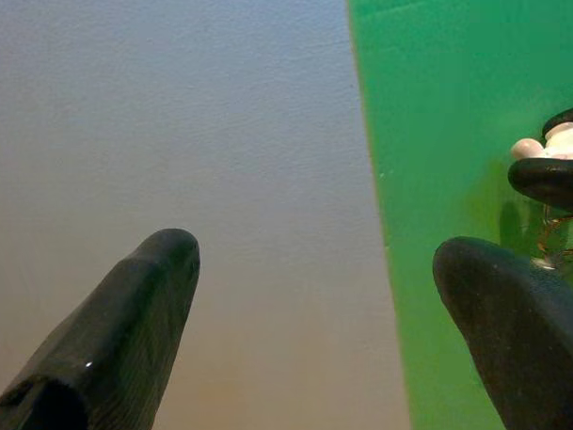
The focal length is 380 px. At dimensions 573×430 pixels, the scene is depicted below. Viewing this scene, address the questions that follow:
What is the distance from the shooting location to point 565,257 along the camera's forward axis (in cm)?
25.0

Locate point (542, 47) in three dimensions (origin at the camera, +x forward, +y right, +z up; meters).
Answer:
(0.194, 0.131, 0.086)

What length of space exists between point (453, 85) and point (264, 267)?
0.191 m

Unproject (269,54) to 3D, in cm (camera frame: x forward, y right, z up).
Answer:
(22.3, -1.0, 9.4)

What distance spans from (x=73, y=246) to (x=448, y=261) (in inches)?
13.16

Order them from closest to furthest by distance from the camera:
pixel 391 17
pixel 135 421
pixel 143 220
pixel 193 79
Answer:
pixel 135 421, pixel 391 17, pixel 193 79, pixel 143 220

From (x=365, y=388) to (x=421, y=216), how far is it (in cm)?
21.2

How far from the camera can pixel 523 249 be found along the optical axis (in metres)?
0.256

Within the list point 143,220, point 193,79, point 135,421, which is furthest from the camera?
point 143,220

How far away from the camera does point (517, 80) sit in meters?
0.203

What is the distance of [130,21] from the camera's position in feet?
0.745

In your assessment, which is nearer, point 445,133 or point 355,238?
point 445,133

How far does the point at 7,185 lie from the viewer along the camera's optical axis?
31.1 centimetres

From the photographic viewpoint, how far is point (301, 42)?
21.7 cm

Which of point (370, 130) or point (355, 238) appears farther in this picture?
point (355, 238)

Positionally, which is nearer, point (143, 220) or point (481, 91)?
point (481, 91)

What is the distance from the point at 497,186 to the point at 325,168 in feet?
0.356

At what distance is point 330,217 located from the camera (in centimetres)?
27.9

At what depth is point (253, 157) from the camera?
0.859ft

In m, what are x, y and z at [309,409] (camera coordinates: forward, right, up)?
(0.420, 0.025, -0.215)

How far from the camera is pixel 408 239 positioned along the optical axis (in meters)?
0.272
